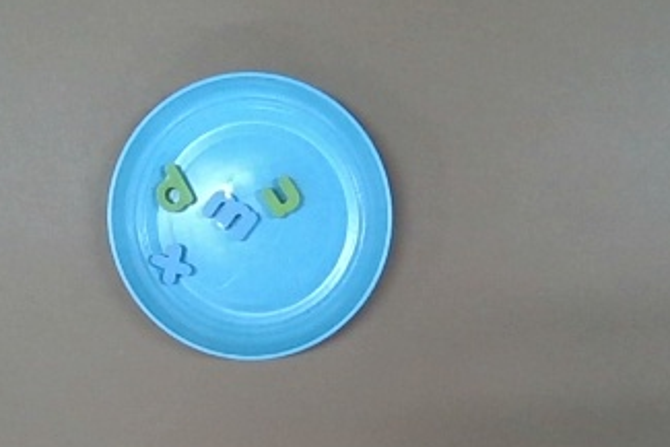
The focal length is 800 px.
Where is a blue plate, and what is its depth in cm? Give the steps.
Pixel: (250, 188)
Edge pixels: (249, 73), (249, 359)
Size in the image = 359 - 73 = 286 px
Physical size: about 20.0 cm
Distance = focal length * physical size / size in the image = 800 * 20.0 / 286 = 55.9 cm
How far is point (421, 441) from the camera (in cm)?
60.0
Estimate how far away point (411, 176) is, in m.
0.576
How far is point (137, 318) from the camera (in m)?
0.596
